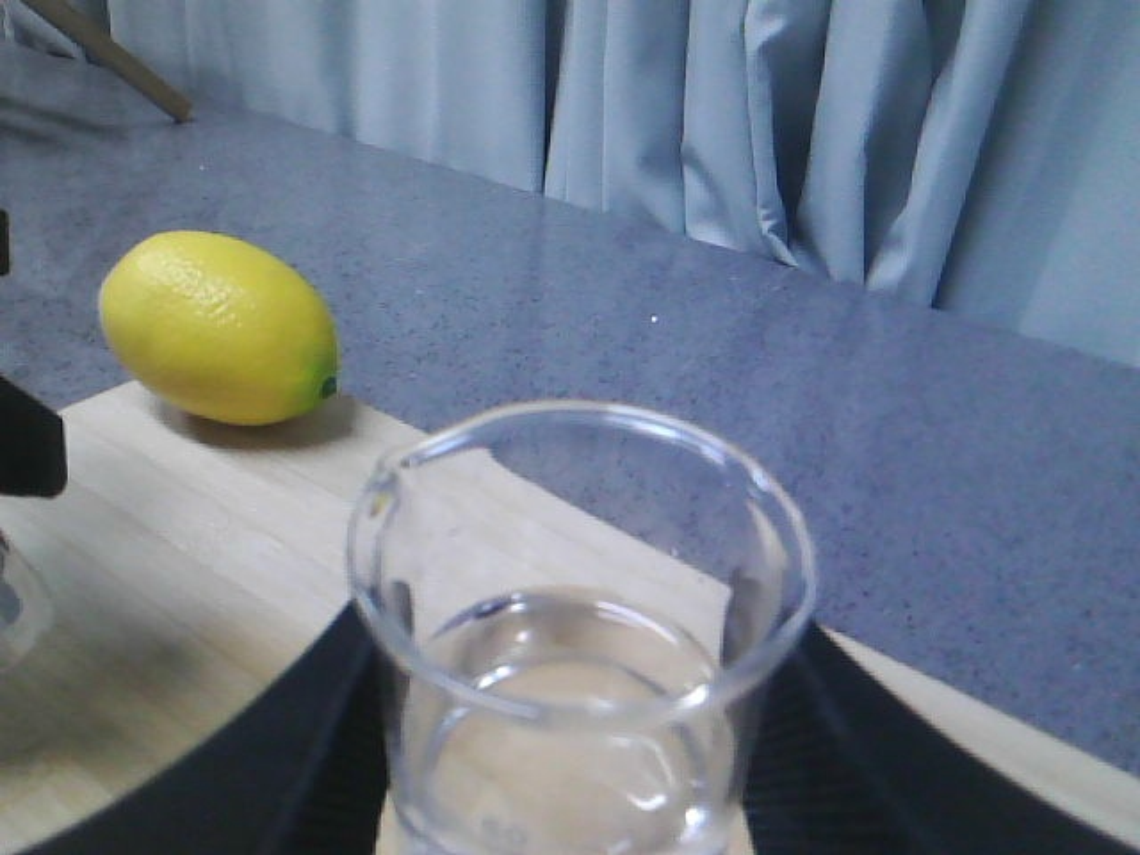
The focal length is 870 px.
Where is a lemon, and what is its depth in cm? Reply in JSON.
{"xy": [219, 328], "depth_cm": 29.0}
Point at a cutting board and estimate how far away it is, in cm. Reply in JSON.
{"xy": [187, 553], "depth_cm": 26.8}
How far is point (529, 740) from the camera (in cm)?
9.6
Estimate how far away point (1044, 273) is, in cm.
52.2
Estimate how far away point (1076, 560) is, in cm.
33.7
